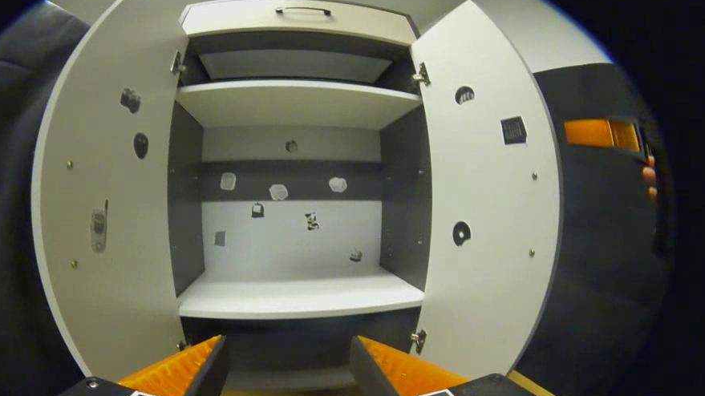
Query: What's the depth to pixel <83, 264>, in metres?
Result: approx. 0.114 m
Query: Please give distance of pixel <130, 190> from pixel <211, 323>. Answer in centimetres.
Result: approx. 49.4 cm
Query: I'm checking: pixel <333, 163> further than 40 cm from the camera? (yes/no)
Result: yes
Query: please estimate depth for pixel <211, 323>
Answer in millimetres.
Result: approx. 503 mm
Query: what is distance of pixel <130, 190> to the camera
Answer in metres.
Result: approx. 0.206 m
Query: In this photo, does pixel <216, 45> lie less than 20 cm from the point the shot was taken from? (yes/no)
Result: no
